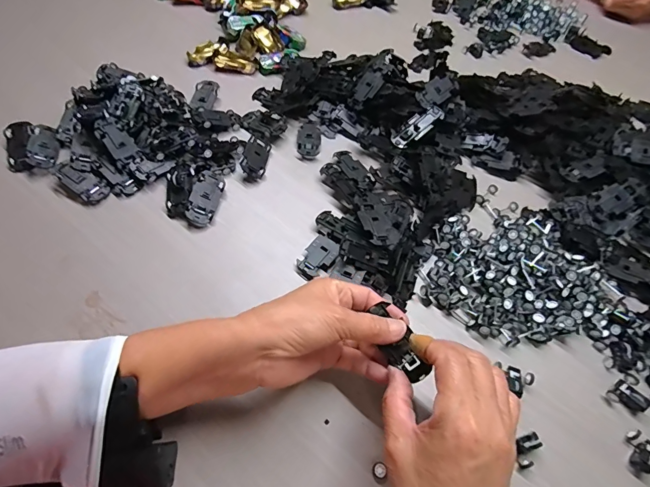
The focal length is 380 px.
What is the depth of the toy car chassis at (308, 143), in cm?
48.6
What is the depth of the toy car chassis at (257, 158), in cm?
45.7
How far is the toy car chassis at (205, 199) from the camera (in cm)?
42.4
